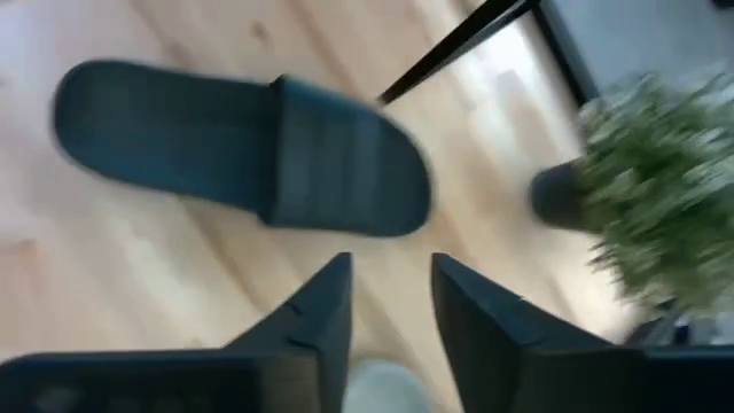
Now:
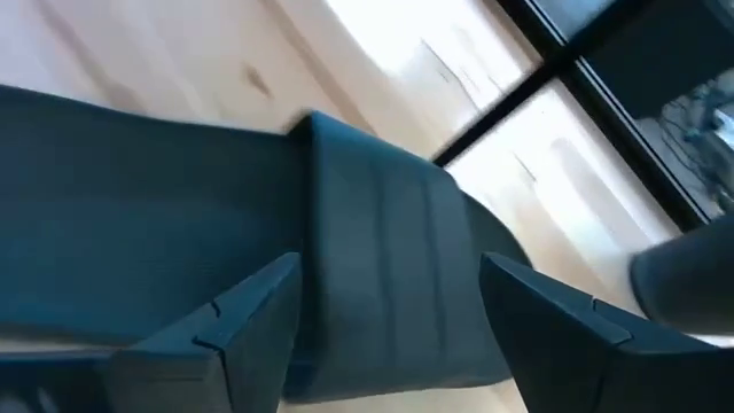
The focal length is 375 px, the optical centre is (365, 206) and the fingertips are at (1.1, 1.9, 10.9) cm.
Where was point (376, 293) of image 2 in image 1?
[308, 184]
